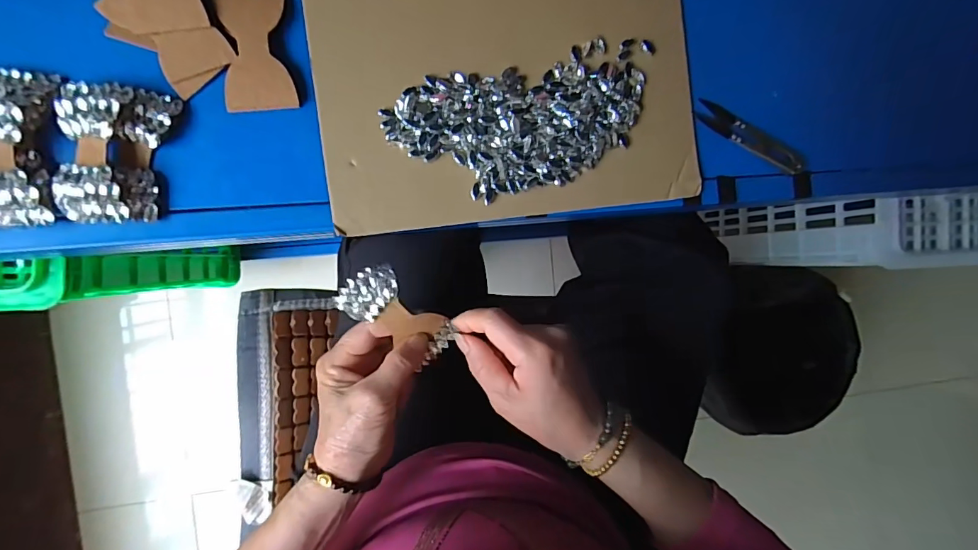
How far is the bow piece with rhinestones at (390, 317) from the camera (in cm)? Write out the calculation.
Endpoints: (346, 279), (434, 358)
Actual size ≈ 8.5 cm
Size in pixels = √((434 − 346)² + (358 − 279)²) = 118 px
Focal length ≈ 440 px
Depth = focal length × actual size ÷ size in pixels = 440 × 8.5 ÷ 118 = 31.7 cm
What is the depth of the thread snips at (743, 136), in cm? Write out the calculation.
Endpoints: (699, 111), (803, 171)
Actual size ≈ 9.9 cm
Size in pixels = √((803 − 699)² + (171 − 111)²) = 120 px
Depth = focal length × actual size ÷ size in pixels = 440 × 9.9 ÷ 120 = 36.3 cm
